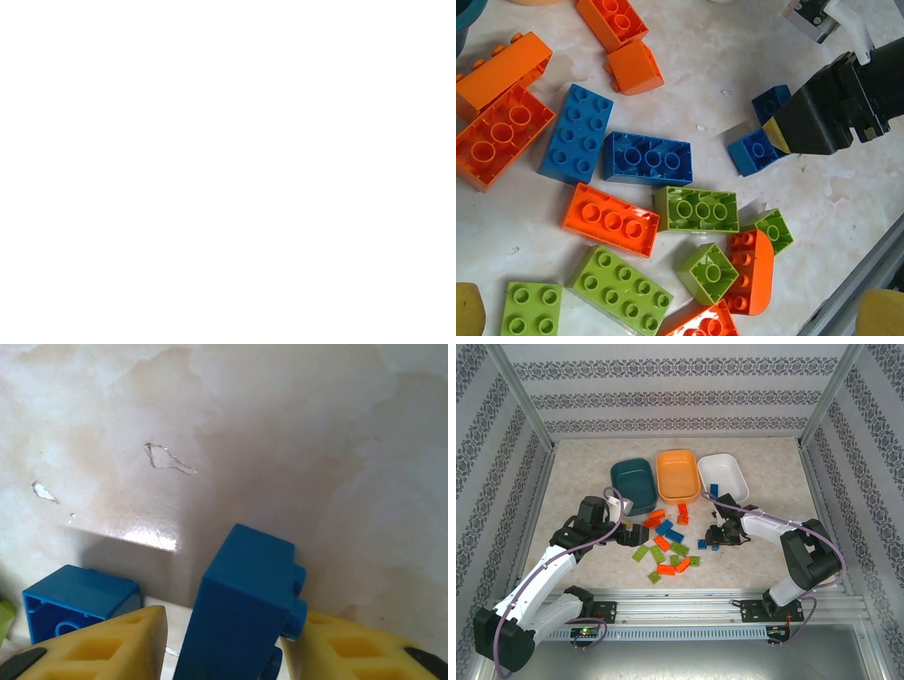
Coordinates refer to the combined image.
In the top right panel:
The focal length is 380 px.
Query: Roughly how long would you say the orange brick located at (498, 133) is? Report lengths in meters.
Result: About 0.065 m
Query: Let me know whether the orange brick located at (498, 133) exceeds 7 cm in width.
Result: No
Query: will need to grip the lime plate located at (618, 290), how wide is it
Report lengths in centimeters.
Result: About 3.1 cm
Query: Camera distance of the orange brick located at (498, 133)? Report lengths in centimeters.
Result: About 23.0 cm
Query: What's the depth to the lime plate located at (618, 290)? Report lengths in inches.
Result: About 9.3 in
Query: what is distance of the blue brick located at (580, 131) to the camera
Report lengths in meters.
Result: About 0.252 m
